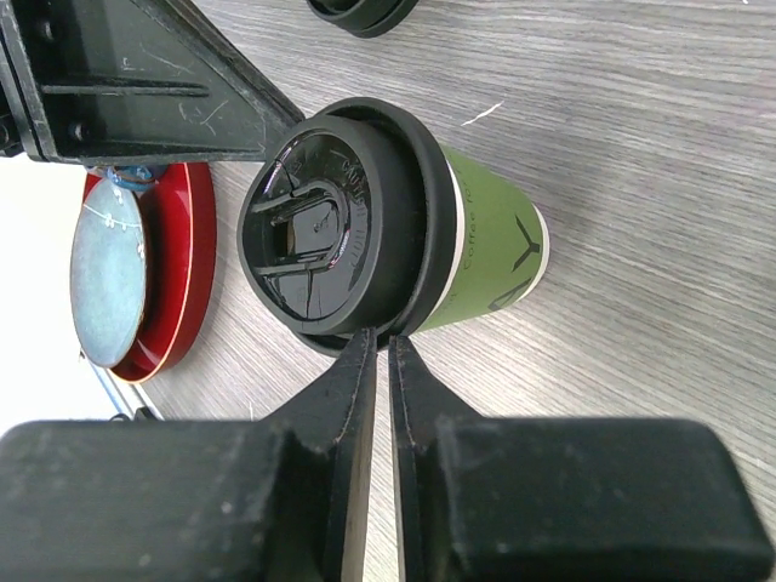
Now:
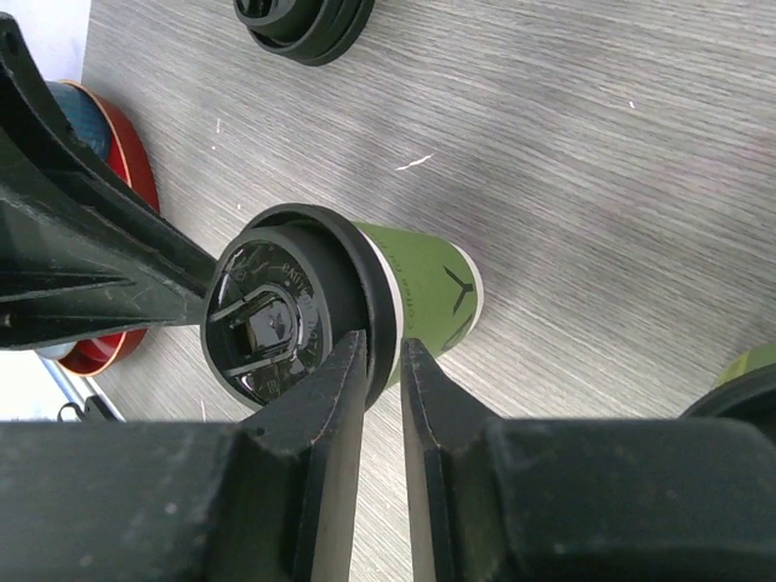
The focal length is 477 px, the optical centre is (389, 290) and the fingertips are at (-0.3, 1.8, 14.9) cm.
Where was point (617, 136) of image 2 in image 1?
[727, 39]
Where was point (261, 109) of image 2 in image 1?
[319, 90]
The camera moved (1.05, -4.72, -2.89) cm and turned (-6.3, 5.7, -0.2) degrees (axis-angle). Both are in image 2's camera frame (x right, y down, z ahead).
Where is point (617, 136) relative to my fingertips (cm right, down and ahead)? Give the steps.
Match in image 1: (727, 39)
Lens distortion: small
Without the rotation = (727, 39) rotated by (6.3, -5.7, 0.2) degrees = (680, -12)
Shift in y = -12 - 136 = -148 px
Pixels from centre = -12 - 290 = -302 px
Depth = (focal length × move down - pixels from centre × move ahead) / shift = (477 × (-4.72) - (-302) × (-2.89)) / (-148) = (-2251.44 - 872.78) / (-148) = -3124.22 / (-148) = 21.1 cm
Right of the camera = (x - centre x) × depth / focal length = (617 - 389) × 21.1 / 477 = 10.1 cm
Down from the camera = (y - centre y) × depth / focal length = (136 - 290) × 21.1 / 477 = -6.8 cm
Offset = (right, down, depth) - fingertips = (10.1, -6.8, 21.1) - (-0.3, 1.8, 14.9) = (10.4, -8.6, 6.2) cm
Between the fingers? no
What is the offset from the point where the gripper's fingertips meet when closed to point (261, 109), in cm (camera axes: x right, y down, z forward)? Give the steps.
Match in image 1: (319, 90)
Lens distortion: small
Without the rotation = (319, 90) rotated by (6.3, -5.7, 0.2) degrees = (265, 20)
Shift in y = 20 - 109 = -89 px
Pixels from centre = 20 - 290 = -270 px
Depth = (focal length × move down - pixels from centre × move ahead) / shift = (477 × (-4.72) - (-270) × (-2.89)) / (-89) = (-2251.44 - 780.3) / (-89) = -3031.74 / (-89) = 34.1 cm
Right of the camera = (x - centre x) × depth / focal length = (261 - 389) × 34.1 / 477 = -9.2 cm
Down from the camera = (y - centre y) × depth / focal length = (109 - 290) × 34.1 / 477 = -12.9 cm
Offset = (right, down, depth) - fingertips = (-9.2, -12.9, 34.1) - (-0.3, 1.8, 14.9) = (-8.9, -14.7, 19.2) cm
Between the fingers? no
